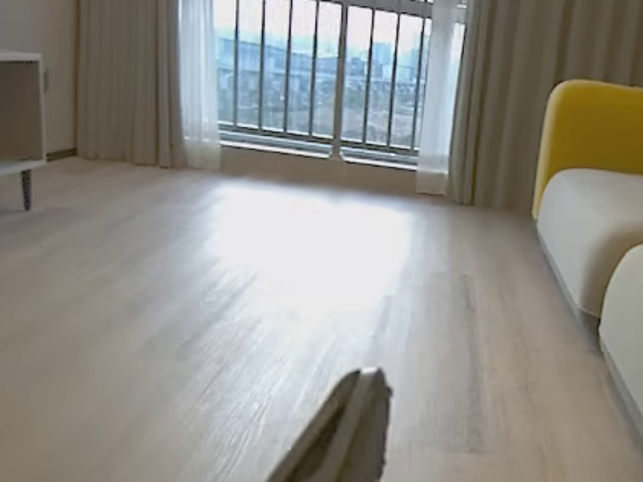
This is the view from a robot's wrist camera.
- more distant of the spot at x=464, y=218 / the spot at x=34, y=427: The spot at x=464, y=218.
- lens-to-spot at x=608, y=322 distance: 5 ft.
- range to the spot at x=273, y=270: 8 ft.
